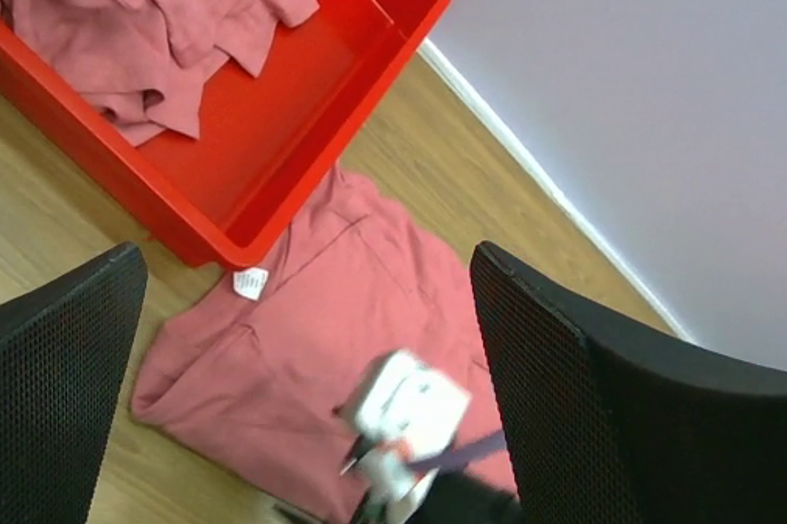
> Identify whether the pink cloth seen at [243, 378] is left or right of the gripper in the image.
A: left
B: right
A
> How far forward of the tool tip is the pink cloth seen at [243, 378], along the tool axis?
A: 3.6 in
B: 5.2 in
A
